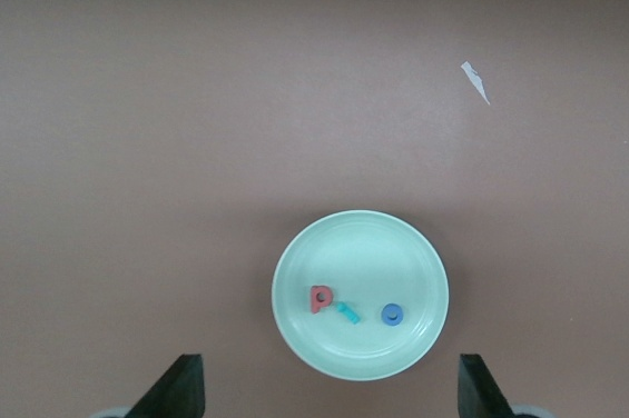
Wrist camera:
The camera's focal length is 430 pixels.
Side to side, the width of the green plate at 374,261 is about 0.20 meters.
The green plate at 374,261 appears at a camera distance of 0.50 meters.
